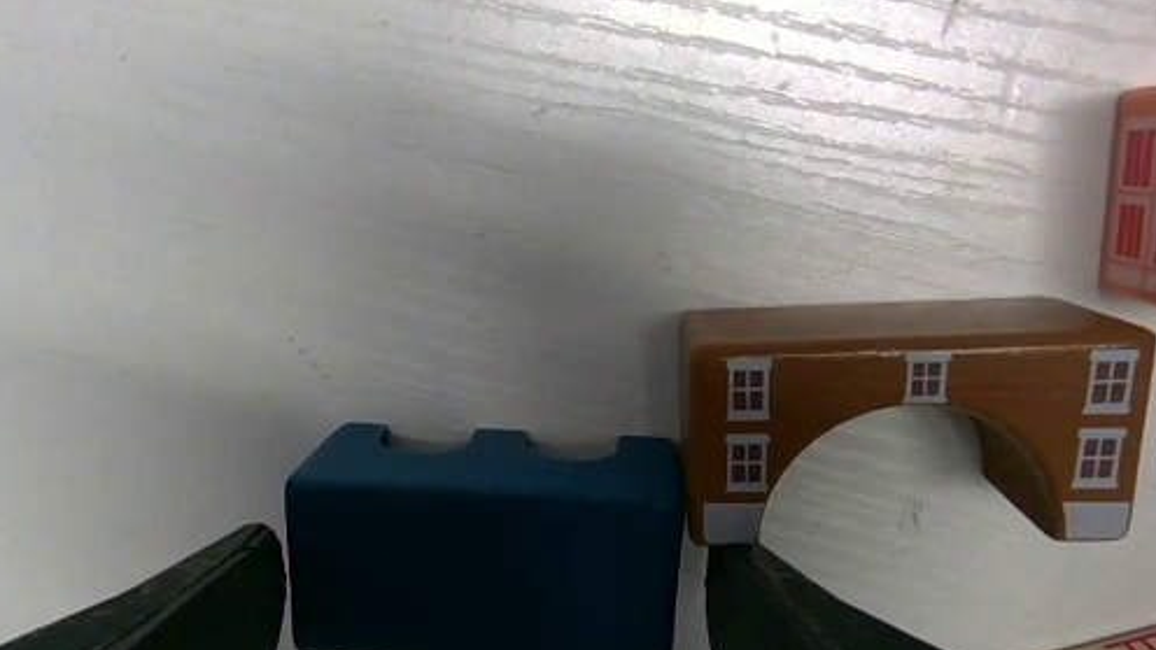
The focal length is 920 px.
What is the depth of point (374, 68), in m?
0.144
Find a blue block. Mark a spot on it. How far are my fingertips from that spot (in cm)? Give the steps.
Where the fingertips would meet: at (490, 549), depth ≈ 14.9 cm
Blue block: at (502, 555), depth ≈ 13.4 cm
Ahead = object depth - fingertip depth = 13.4 - 14.9 = -1.5 cm
Right of the fingertips ≈ 0.2 cm
Down from the fingertips ≈ -0.1 cm
Distance = √(ahead² + right² + down²) = √((-1.5)² + 0.2² + (-0.1)²) = 1.5 cm
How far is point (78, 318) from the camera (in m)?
0.162
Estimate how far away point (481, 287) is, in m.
0.153
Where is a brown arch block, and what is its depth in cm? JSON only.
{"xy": [1049, 373], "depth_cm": 11.8}
